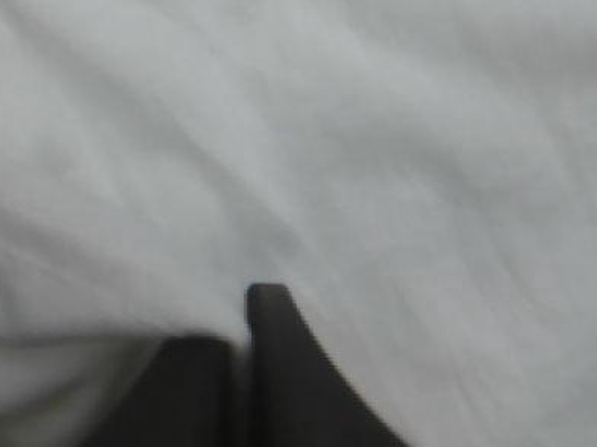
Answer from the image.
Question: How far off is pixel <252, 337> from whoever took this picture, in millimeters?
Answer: 103 millimeters from the camera.

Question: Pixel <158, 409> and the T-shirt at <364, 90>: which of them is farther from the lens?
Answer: The T-shirt at <364, 90> is the farther one.

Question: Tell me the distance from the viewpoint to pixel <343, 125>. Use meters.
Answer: Roughly 0.148 meters from the viewpoint.

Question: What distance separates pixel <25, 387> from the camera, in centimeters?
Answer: It's 12.2 centimeters away.

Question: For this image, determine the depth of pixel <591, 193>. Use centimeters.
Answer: It's roughly 16.7 centimeters from the lens.

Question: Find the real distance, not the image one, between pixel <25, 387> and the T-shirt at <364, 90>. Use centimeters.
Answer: approx 8.2 centimeters

